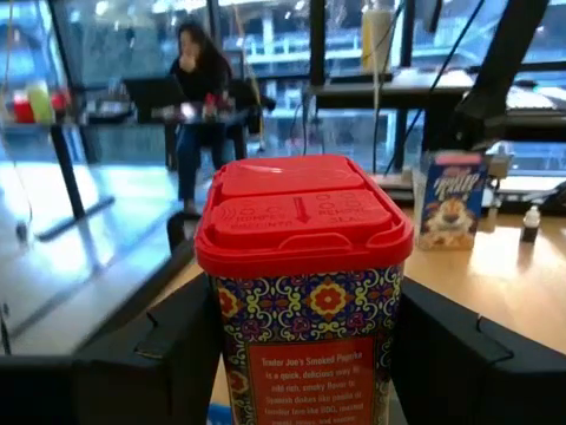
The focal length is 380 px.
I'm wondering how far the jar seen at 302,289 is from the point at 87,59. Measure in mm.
~4372 millimetres

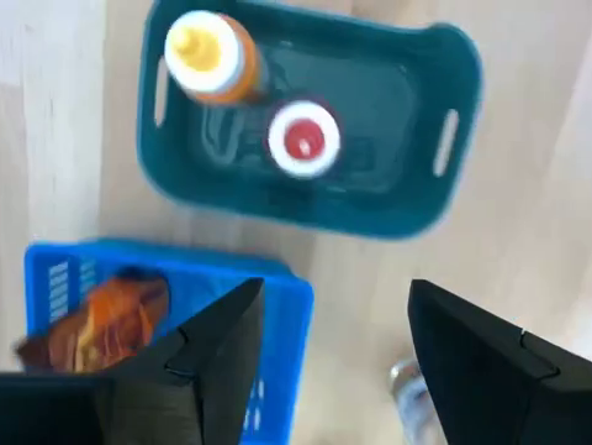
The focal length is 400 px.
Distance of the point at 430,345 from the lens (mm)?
~91 millimetres

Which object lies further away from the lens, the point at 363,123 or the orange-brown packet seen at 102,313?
the point at 363,123

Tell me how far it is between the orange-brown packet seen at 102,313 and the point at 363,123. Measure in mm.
~178 millimetres

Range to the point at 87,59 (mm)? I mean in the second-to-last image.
~3681 millimetres

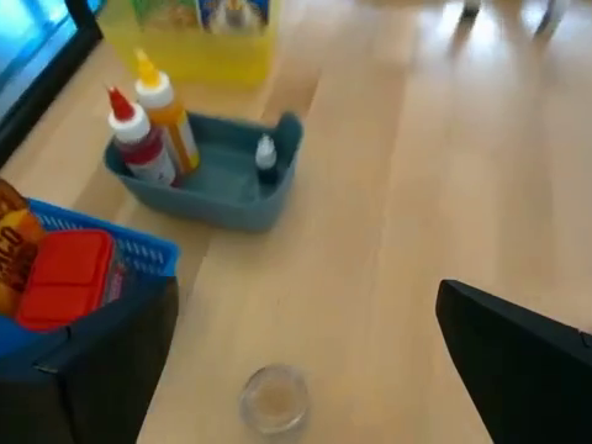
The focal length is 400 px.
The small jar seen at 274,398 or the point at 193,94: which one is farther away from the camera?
the point at 193,94

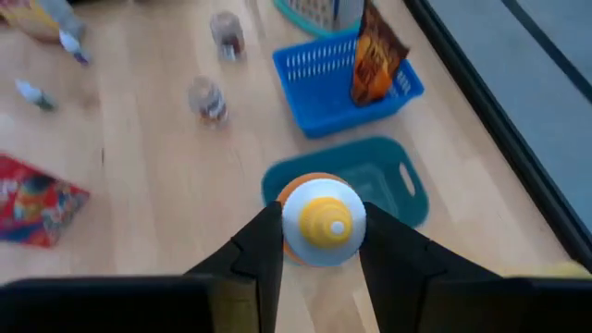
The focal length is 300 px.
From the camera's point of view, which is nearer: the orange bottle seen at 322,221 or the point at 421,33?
the orange bottle seen at 322,221

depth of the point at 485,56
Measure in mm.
~1500 millimetres

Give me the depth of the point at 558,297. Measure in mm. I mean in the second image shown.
~274 millimetres

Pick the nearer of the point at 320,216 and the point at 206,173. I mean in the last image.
the point at 320,216

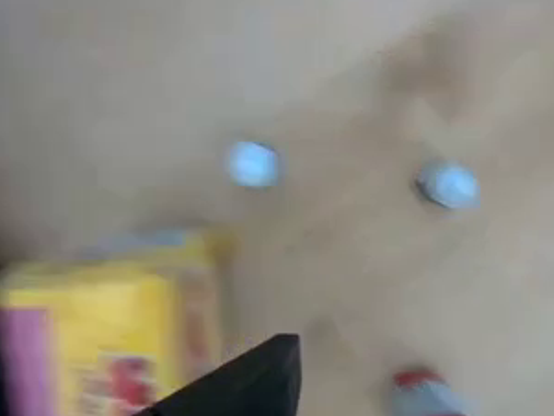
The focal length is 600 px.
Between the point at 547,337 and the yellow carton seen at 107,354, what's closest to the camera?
the yellow carton seen at 107,354

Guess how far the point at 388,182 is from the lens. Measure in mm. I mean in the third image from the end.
~377 millimetres

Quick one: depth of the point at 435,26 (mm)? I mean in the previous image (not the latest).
~436 millimetres

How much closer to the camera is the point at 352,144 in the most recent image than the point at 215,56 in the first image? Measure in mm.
2294 millimetres

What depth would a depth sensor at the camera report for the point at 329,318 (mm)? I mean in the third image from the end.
~309 millimetres

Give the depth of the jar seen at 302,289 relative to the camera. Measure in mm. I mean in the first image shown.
~80 millimetres

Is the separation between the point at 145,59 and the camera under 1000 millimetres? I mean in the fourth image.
yes

